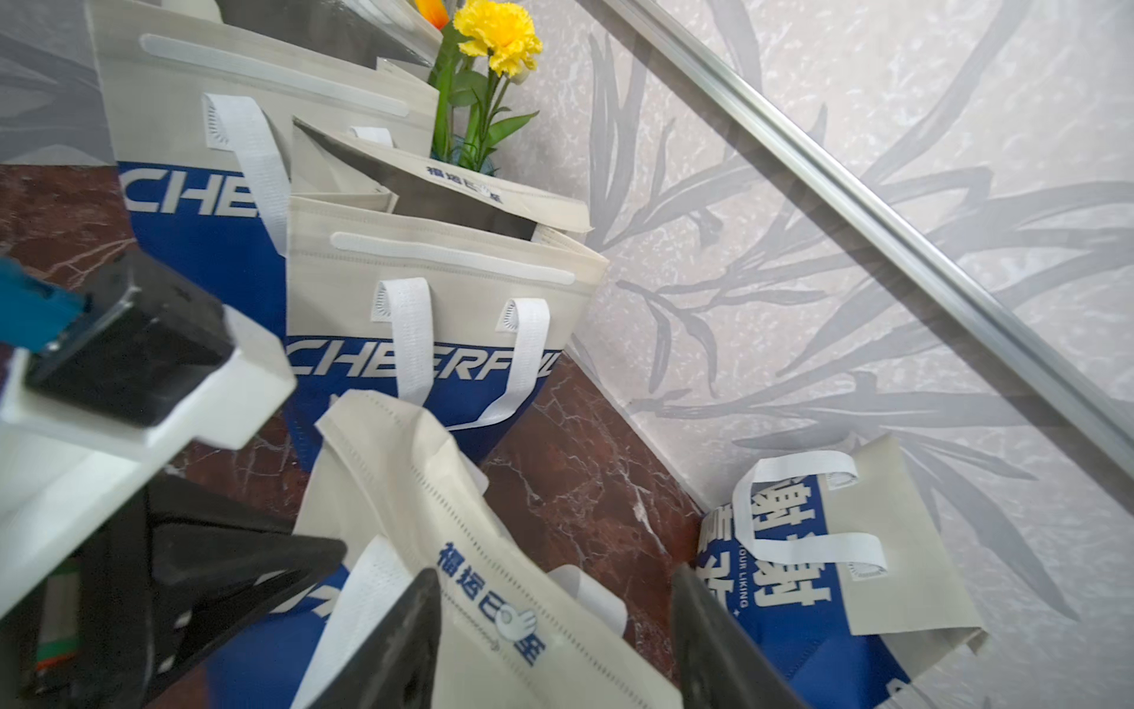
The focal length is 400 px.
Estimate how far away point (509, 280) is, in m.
0.27
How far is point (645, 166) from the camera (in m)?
0.54
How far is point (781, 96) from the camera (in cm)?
43.7
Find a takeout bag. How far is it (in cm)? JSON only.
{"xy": [443, 284], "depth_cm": 25.6}
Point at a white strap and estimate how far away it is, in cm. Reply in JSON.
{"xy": [242, 122], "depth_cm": 25.5}
